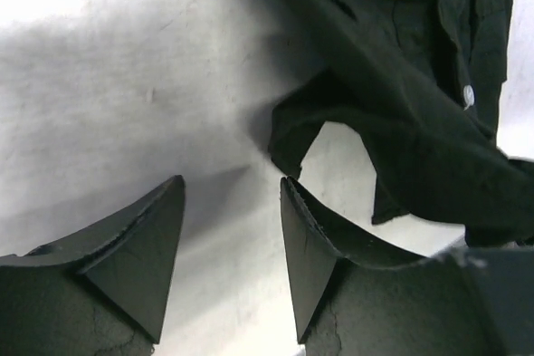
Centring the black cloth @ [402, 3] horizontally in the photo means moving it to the left.
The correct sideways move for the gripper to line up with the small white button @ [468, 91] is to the right.
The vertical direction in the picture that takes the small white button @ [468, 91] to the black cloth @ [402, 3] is up.
